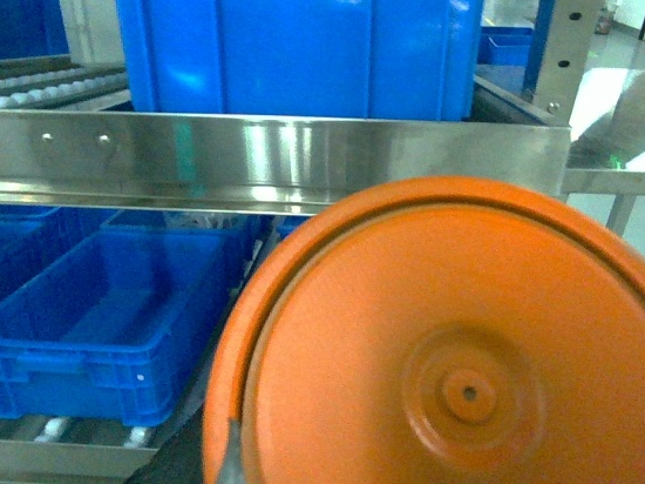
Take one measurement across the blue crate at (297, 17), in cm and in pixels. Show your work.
Physical size ≈ 32.0 cm
Edge pixels: (118, 12), (478, 23)
Apparent size = √((478 − 118)² + (23 − 12)²) = 360 px
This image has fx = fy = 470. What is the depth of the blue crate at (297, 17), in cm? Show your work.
Depth = focal length × physical size / apparent size = 470 × 32.0 / 360 = 41.8 cm
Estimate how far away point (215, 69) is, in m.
0.430
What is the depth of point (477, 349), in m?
0.109
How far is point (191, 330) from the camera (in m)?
0.905
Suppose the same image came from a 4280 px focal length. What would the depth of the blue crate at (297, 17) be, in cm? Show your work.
Depth = focal length × physical size / apparent size = 4280 × 32.0 / 360 = 380.4 cm
